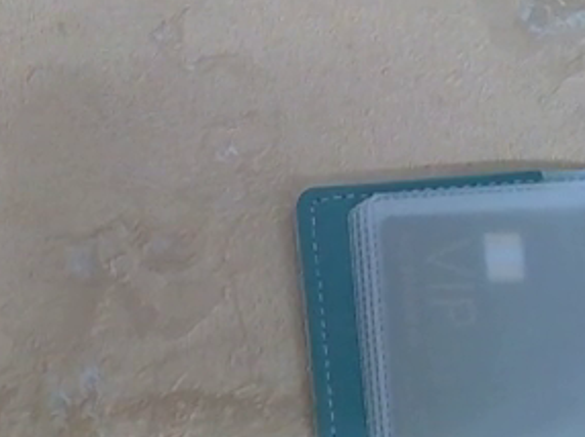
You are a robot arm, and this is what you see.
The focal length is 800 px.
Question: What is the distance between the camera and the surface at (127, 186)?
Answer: 19 centimeters

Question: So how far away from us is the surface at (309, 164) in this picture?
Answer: 20 centimeters

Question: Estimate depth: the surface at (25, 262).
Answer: 19 centimeters

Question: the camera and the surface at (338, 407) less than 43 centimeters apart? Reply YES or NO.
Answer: YES

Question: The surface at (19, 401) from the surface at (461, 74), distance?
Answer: 13 centimeters

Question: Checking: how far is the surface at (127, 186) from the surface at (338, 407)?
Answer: 7 centimeters

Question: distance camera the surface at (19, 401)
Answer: 18 centimeters

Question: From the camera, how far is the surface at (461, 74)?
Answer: 21 centimeters

